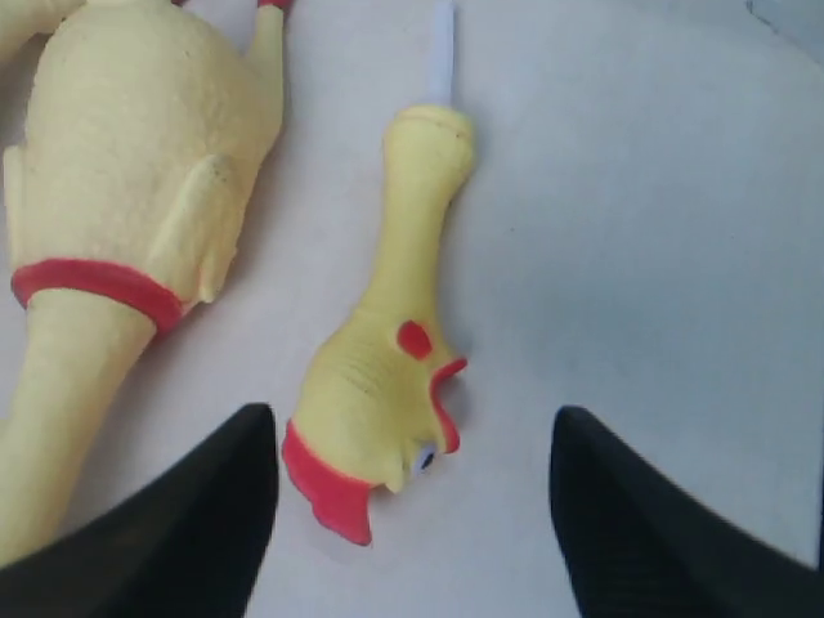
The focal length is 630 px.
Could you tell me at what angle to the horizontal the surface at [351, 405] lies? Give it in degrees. 8
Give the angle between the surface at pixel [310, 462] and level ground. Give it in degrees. 26
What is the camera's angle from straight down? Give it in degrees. 25
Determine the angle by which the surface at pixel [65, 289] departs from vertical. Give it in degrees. 72
